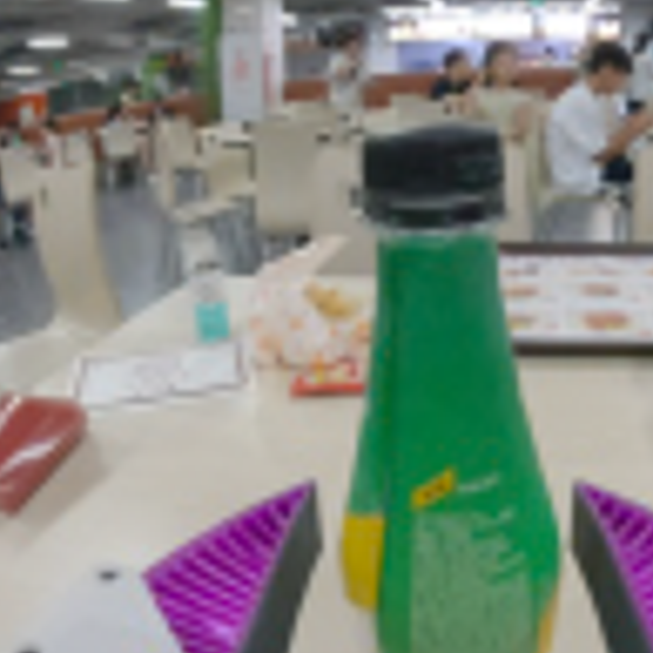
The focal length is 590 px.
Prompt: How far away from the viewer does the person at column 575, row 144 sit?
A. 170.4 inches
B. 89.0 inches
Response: B.

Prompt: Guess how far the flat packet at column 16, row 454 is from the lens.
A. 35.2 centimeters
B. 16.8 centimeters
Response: A.

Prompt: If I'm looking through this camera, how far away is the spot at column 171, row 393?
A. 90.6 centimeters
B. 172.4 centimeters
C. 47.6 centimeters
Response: C.

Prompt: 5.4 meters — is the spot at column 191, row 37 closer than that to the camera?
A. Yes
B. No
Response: B.

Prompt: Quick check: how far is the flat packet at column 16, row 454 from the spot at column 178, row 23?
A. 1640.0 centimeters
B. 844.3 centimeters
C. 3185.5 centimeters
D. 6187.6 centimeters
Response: B.

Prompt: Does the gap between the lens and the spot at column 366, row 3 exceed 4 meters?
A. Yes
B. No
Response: A.

